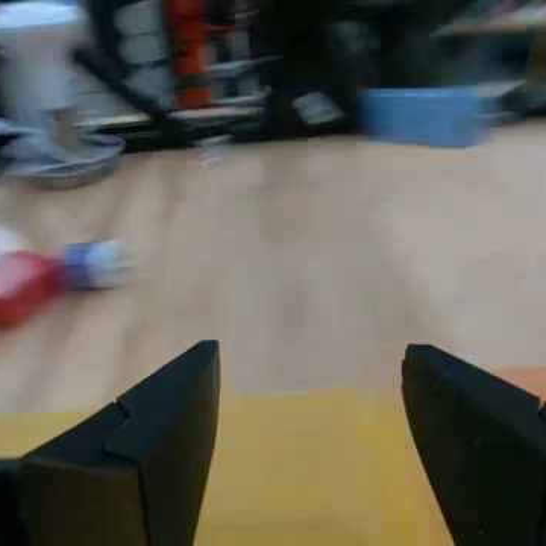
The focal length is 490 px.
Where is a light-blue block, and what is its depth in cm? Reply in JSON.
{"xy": [413, 116], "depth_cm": 56.6}
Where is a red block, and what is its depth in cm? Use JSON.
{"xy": [14, 288], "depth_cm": 32.2}
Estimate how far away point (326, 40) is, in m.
0.571
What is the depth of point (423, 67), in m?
0.594
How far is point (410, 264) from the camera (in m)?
0.361
